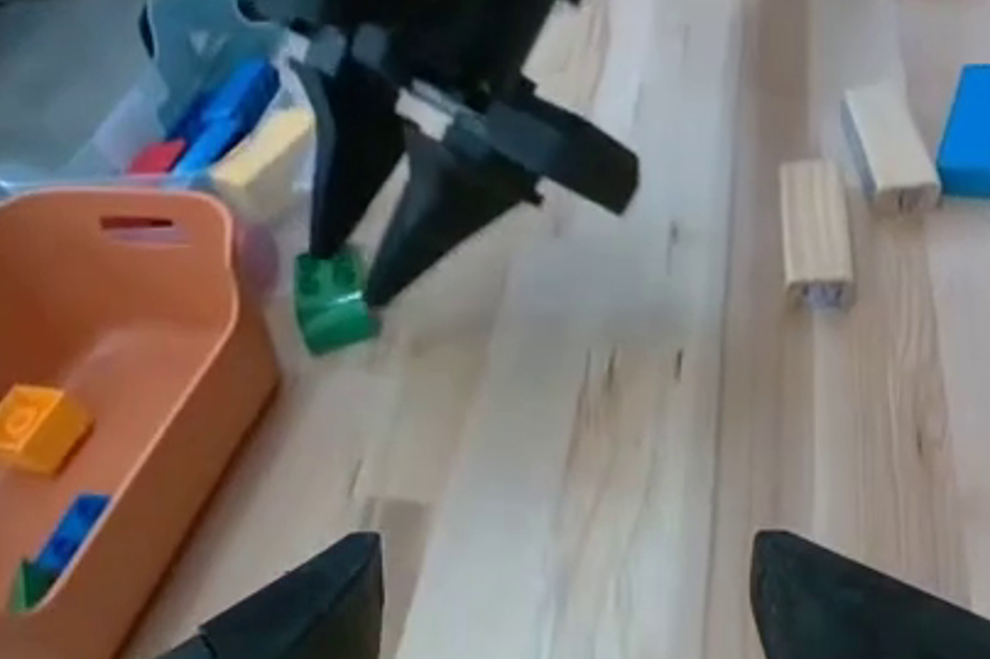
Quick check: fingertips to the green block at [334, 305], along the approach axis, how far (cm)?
25.5
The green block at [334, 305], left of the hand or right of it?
left
